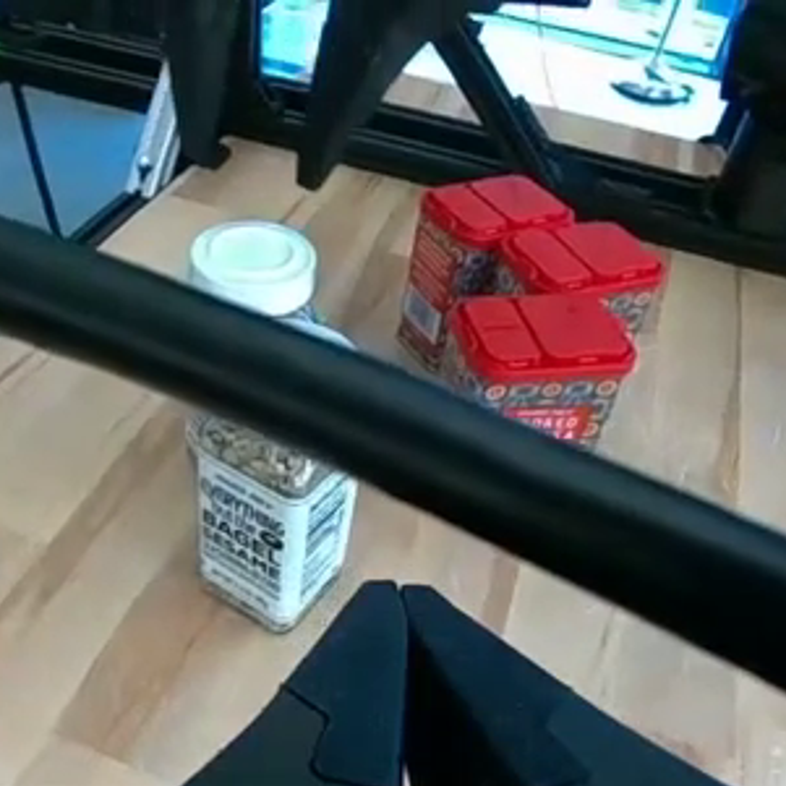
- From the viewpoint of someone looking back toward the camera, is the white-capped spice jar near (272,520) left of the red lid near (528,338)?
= no
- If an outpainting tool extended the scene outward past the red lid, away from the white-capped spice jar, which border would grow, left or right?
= right
